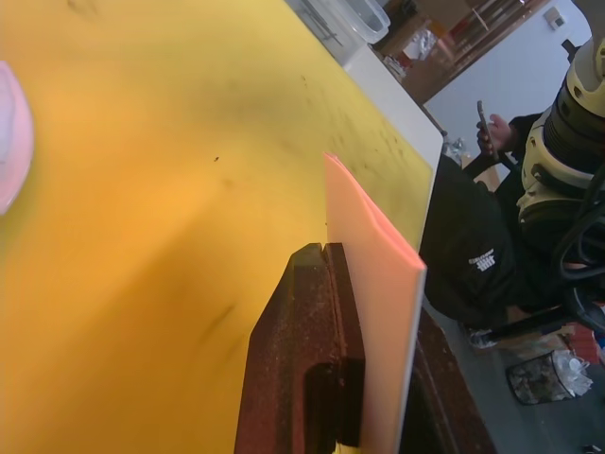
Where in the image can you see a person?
(504, 135)

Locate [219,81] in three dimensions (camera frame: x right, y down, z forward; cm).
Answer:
(-5.1, -8.7, 22.1)

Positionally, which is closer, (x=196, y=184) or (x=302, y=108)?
(x=196, y=184)

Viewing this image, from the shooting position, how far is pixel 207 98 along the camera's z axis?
0.205m

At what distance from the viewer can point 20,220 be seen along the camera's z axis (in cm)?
11.3

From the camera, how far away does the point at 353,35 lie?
0.381 meters

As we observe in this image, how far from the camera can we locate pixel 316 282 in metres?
0.071

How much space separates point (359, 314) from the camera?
0.211 feet

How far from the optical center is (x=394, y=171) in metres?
0.341

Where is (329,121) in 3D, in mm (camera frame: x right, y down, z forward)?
(20, -85, 300)

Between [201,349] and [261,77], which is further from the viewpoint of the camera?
[261,77]

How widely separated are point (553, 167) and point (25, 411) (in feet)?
0.998

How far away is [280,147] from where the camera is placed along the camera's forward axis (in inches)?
9.10

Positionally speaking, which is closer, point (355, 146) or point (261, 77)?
point (261, 77)

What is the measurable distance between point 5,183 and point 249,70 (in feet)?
0.593

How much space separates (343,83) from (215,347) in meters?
0.309

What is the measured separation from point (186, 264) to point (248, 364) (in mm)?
90

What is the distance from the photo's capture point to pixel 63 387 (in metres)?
0.099
